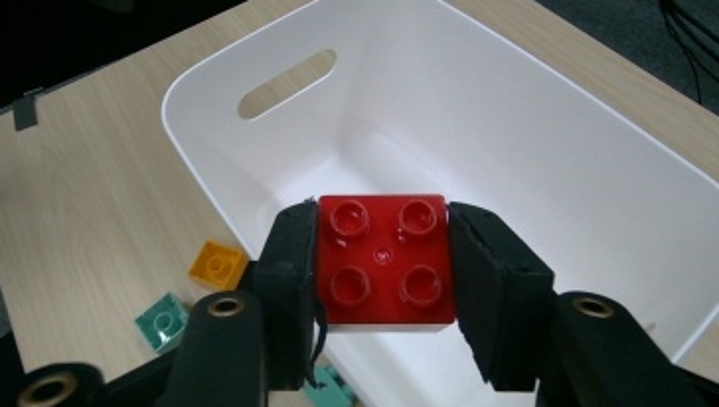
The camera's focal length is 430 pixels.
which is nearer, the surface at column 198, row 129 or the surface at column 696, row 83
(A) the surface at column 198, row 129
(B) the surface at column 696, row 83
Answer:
(A) the surface at column 198, row 129
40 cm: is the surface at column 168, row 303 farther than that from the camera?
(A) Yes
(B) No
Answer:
(B) No
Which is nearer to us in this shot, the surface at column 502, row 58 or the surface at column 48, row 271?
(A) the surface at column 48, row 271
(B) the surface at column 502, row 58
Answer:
(B) the surface at column 502, row 58
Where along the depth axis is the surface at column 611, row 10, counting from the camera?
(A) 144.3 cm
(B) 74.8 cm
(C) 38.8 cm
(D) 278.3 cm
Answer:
(A) 144.3 cm
